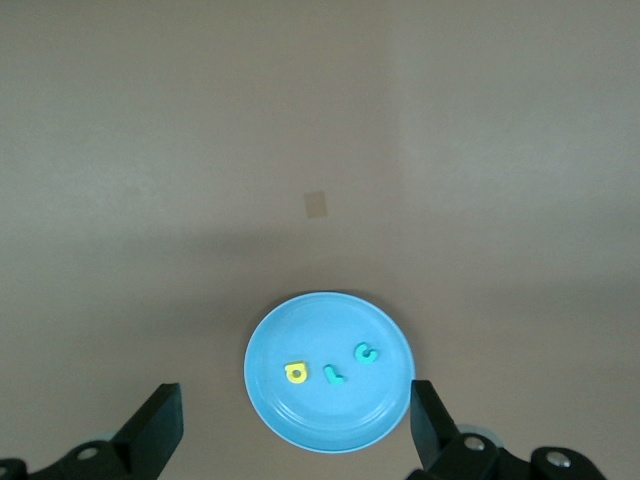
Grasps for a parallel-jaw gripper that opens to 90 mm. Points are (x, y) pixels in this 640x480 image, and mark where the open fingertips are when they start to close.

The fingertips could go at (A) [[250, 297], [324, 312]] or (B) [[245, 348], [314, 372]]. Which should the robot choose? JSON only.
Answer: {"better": "B", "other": "slips"}

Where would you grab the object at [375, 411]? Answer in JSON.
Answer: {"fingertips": [[243, 350], [315, 365]]}

